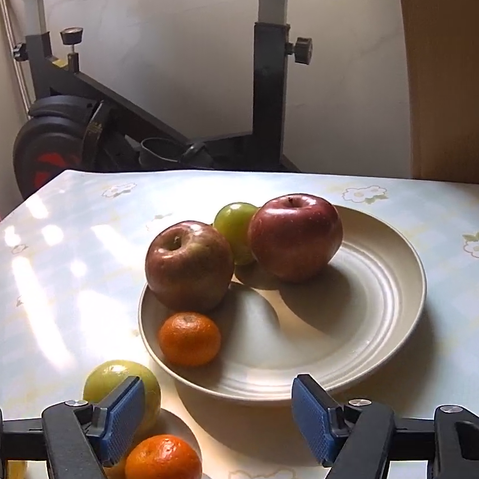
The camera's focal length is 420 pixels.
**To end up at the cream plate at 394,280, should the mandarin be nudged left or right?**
right

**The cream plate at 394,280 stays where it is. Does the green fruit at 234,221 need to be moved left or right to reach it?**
right

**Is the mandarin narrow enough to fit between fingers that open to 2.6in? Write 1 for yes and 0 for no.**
1

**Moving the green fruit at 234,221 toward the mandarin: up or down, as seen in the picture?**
down

